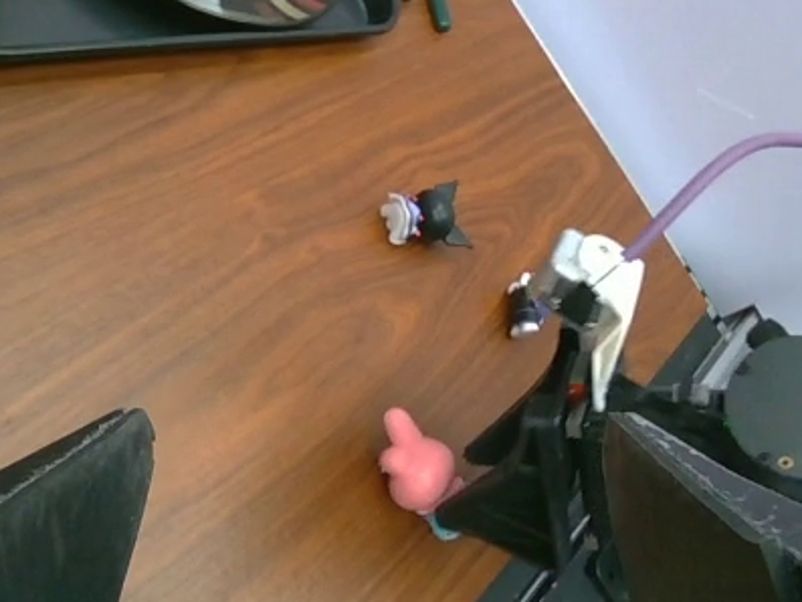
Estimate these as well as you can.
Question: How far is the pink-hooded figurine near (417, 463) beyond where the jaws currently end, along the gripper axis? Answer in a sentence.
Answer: The remaining forward travel before the fingers are even with the pink-hooded figurine near (417, 463) is 0.143 m.

